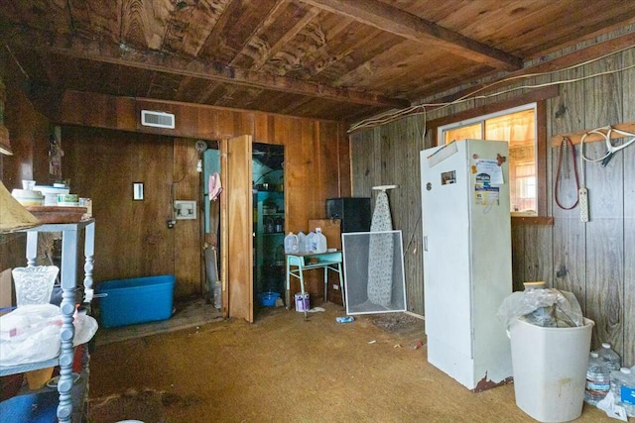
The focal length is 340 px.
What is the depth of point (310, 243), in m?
4.04
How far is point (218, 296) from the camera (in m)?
4.02
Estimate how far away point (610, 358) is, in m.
2.12
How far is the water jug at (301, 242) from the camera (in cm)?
406.6
